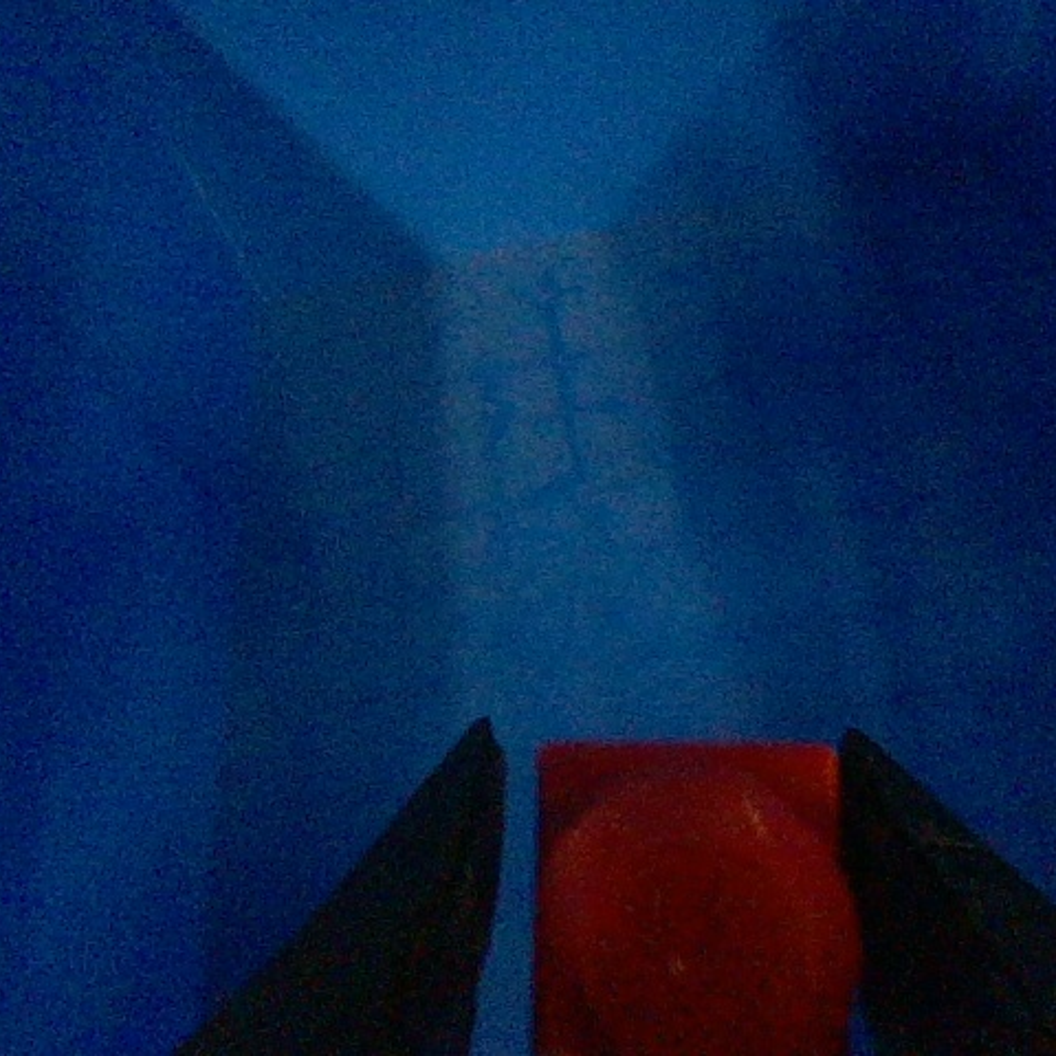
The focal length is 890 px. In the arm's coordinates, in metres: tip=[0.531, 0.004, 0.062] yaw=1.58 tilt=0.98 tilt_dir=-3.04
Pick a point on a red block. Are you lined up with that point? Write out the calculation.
Red block: pixel (687, 903)
Spot straight below the gripper: (656, 746)
Error right in the image ≈ 0.004 m
Error up in the image ≈ -0.018 m
Image right, in the arm's axes = (cos(yaw), sin(yaw)) = (cos(1.58), sin(1.58)) = (-0.009, 1.000)
Image up, in the arm's axes = (-sin(yaw), cos(yaw)) = (-1.000, -0.009)
Move = error right · image right + error up · image up = 0.004 · (-0.009, 1.000) + (-0.018) · (-1.000, -0.009) = (0.018, 0.004) m
New position = tip + move = (0.531, 0.004) + (0.018, 0.004) = (0.549, 0.008) m
Distance to move = √(0.018² + 0.004²) = 0.018 m
Lined up (within 0.02 m)? 0.018 < 0.02, so yes
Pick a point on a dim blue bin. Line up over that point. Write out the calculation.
Dim blue bin: pixel (128, 553)
Spot straight below the gripper: (656, 746)
Error right in the image ≈ -0.150 m
Error up in the image ≈ 0.078 m
Image right, in the arm's axes = (cos(yaw), sin(yaw)) = (cos(1.58), sin(1.58)) = (-0.009, 1.000)
Image up, in the arm's axes = (-sin(yaw), cos(yaw)) = (-1.000, -0.009)
Move = error right · image right + error up · image up = -0.150 · (-0.009, 1.000) + 0.078 · (-1.000, -0.009) = (-0.077, -0.151) m
New position = tip + move = (0.531, 0.004) + (-0.077, -0.151) = (0.454, -0.147) m
Distance to move = √((-0.077)² + (-0.151)²) = 0.169 m
Lined up before moving (within 0.02 m)? 0.169 ≥ 0.02, so no
